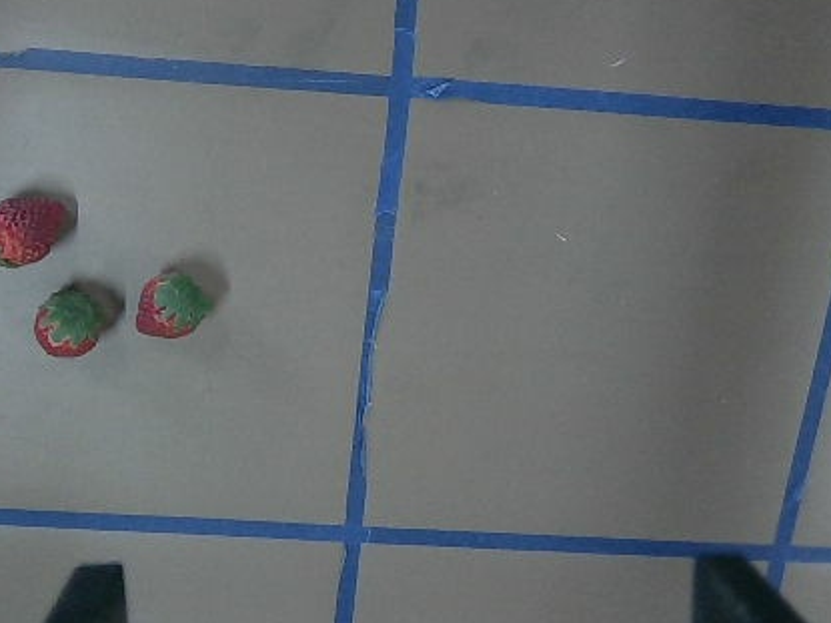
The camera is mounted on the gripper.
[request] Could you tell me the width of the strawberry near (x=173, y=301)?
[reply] Approximately 3.3cm
